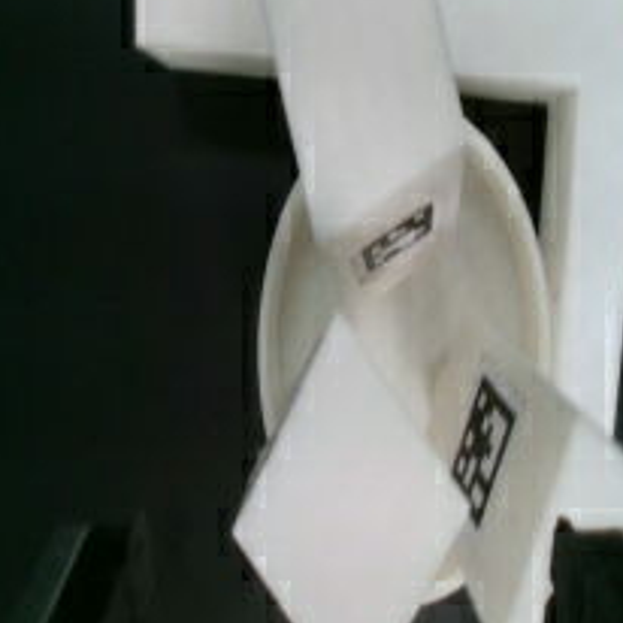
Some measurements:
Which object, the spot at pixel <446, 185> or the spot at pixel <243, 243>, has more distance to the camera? The spot at pixel <243, 243> is deeper.
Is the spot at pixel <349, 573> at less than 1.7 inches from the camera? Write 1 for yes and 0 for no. 0
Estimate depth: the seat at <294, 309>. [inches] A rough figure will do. About 7 inches.
